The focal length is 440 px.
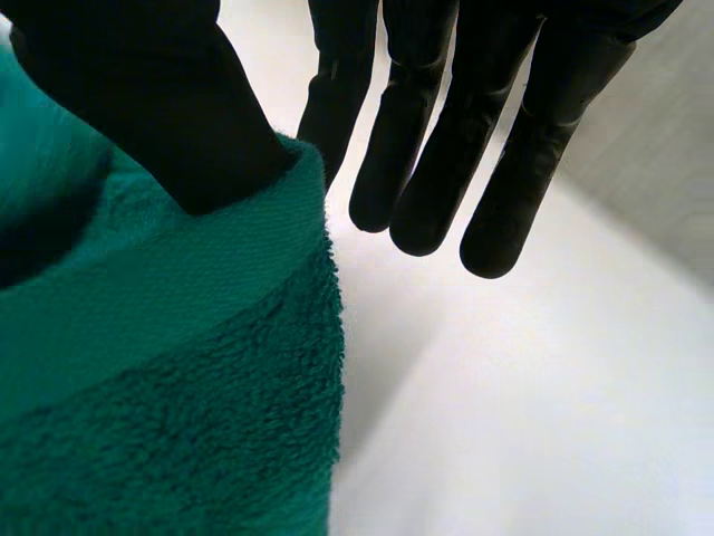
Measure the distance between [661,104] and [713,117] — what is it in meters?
0.056

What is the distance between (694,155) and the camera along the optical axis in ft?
1.752

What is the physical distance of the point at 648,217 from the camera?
587mm

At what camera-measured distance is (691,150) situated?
0.534 m

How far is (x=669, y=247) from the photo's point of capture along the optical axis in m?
0.582

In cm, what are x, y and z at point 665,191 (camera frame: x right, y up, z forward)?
(40.6, 9.5, 56.5)

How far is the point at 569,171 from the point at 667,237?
0.154 meters

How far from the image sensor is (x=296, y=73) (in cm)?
51.3

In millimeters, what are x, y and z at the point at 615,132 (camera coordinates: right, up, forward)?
(343, 173, 571)

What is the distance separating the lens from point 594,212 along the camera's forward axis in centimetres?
55.3

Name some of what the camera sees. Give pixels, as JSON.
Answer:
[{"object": "hem band", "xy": [201, 268]}]

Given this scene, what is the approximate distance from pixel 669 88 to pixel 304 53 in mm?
447

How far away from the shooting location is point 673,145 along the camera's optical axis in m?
0.542

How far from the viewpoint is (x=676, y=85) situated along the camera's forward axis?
51.8 centimetres
